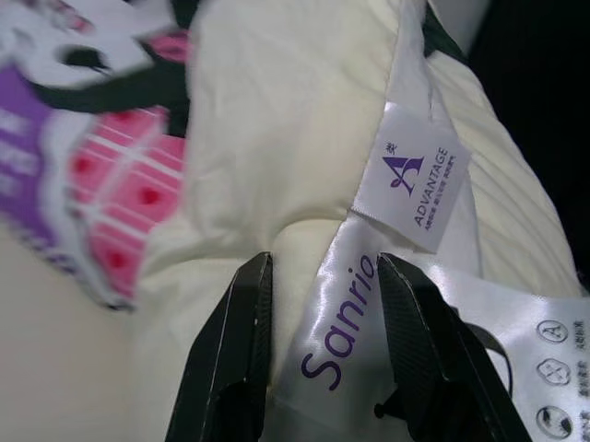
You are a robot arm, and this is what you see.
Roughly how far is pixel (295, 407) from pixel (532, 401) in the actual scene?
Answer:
7.4 centimeters
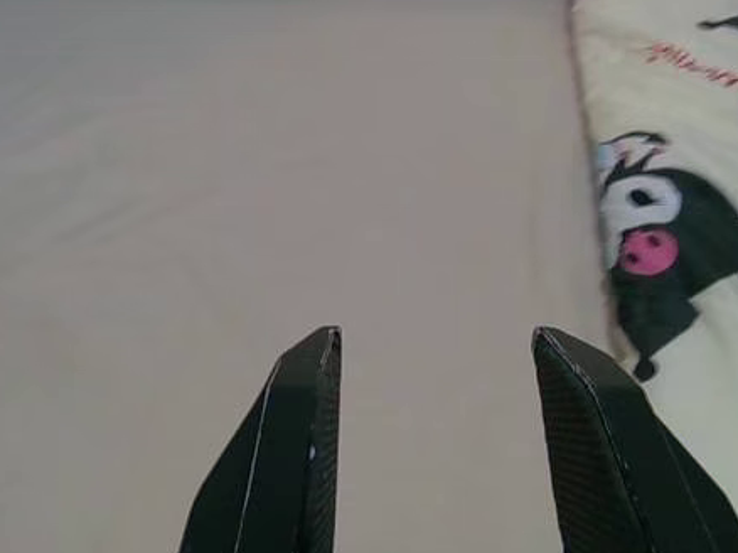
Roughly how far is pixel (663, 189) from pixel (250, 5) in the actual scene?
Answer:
59.0 centimeters
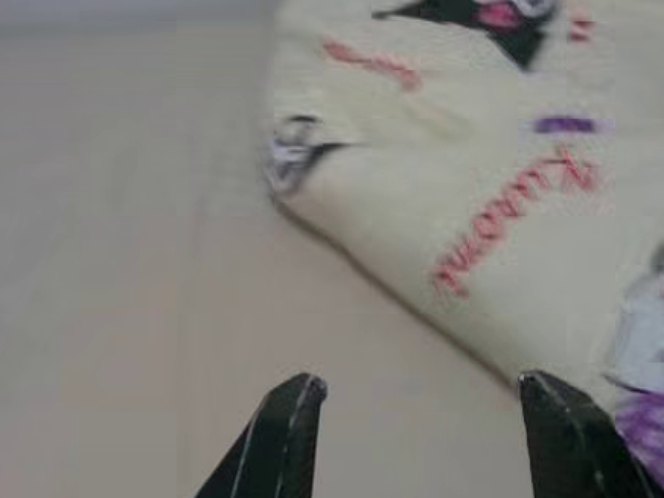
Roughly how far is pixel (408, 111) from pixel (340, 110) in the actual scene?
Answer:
6.9 centimeters
